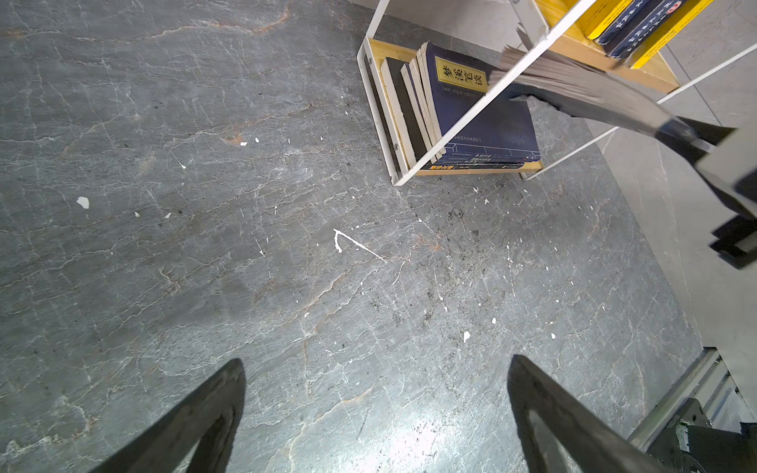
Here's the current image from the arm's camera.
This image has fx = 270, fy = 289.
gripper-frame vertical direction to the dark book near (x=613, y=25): up
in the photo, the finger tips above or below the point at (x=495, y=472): above
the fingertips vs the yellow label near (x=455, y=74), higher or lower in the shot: lower
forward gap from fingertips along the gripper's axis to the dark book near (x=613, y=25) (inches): 7.0
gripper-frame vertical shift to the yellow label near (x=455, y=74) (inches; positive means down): -3.8
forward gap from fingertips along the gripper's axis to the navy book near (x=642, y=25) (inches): 6.8
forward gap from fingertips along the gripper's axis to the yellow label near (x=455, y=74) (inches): 12.6
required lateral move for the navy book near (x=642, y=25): right
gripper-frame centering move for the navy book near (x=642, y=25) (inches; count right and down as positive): (7.8, -4.8)
